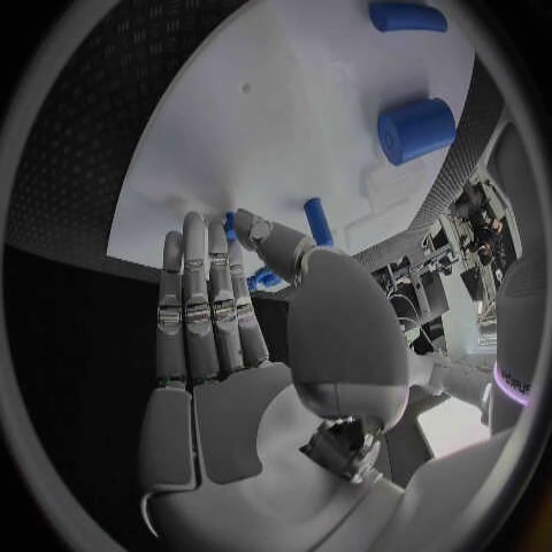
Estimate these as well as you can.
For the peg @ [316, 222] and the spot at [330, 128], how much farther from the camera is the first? 0.043m
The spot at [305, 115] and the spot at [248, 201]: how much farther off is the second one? 0.055m
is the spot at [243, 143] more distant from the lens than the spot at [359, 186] no
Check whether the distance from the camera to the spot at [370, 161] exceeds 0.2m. no
